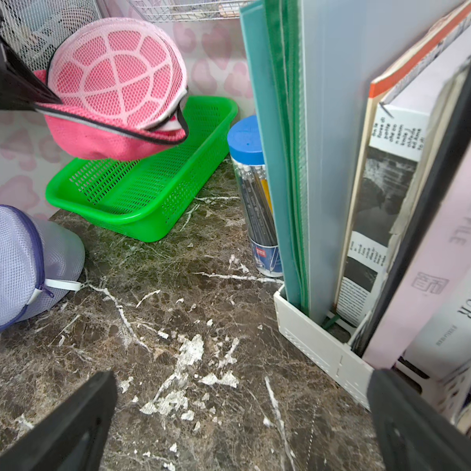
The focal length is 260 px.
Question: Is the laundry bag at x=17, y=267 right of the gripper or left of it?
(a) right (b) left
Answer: b

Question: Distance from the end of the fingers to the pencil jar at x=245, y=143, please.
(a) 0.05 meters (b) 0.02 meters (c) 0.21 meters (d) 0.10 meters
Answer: c

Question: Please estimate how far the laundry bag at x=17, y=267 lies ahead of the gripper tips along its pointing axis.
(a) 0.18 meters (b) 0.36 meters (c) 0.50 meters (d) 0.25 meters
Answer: d

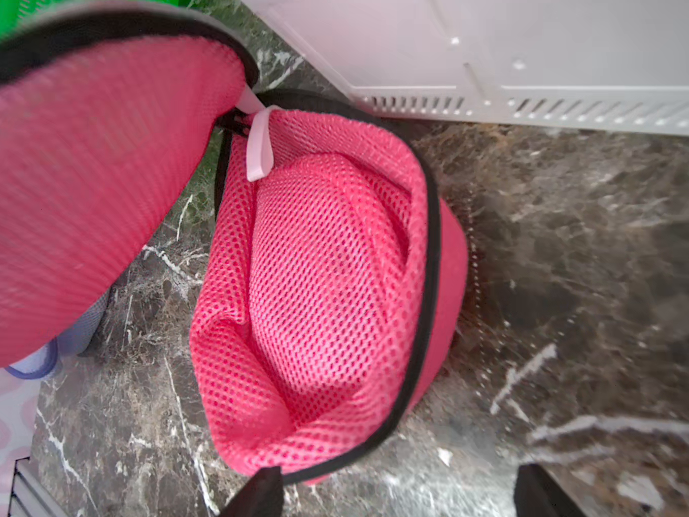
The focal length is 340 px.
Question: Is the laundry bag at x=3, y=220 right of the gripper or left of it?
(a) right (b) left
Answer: b

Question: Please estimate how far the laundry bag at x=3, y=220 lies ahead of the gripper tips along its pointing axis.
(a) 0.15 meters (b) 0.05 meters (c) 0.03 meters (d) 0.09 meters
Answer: c

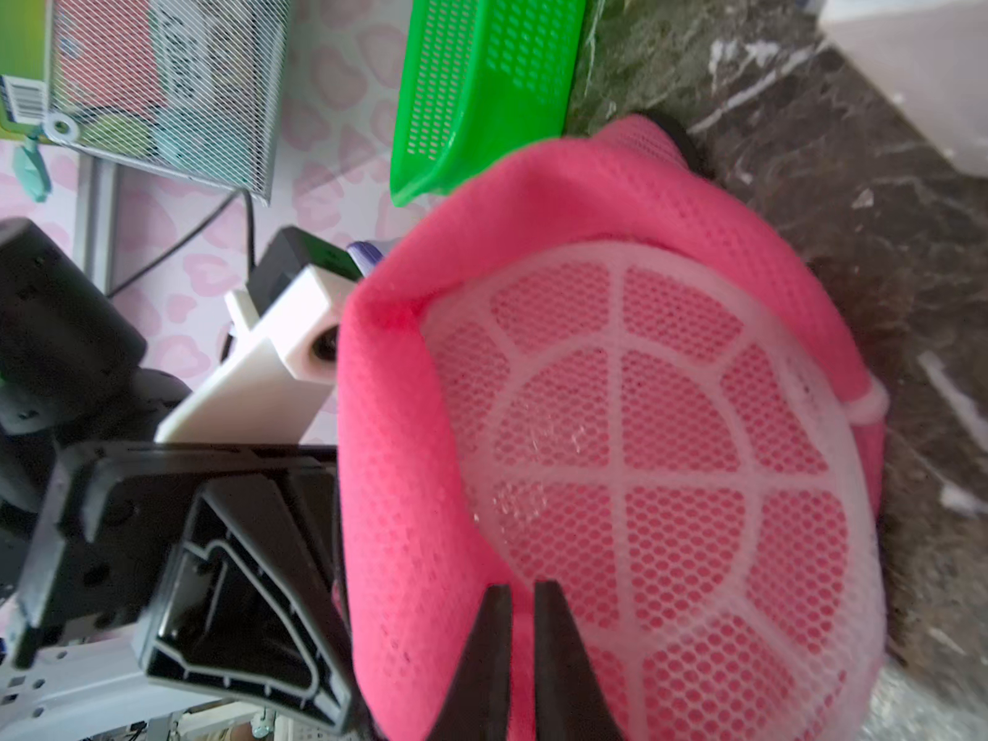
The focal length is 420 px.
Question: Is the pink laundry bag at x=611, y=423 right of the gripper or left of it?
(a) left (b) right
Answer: b

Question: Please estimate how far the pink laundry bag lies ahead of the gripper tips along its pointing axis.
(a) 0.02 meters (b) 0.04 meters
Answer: b

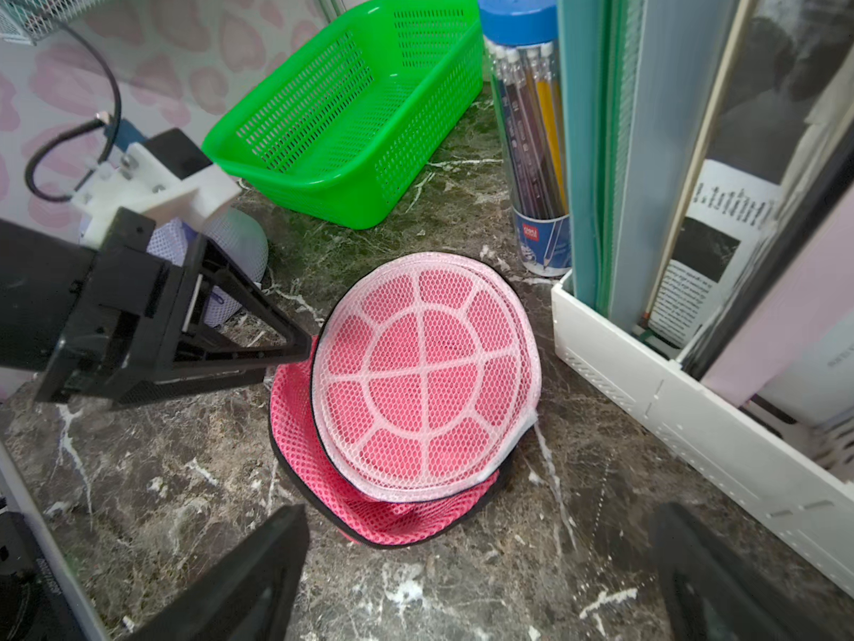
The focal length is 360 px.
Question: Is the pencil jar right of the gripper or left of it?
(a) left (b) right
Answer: b

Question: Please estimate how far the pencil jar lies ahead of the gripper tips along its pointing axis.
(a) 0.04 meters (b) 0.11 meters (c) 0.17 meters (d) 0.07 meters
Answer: c

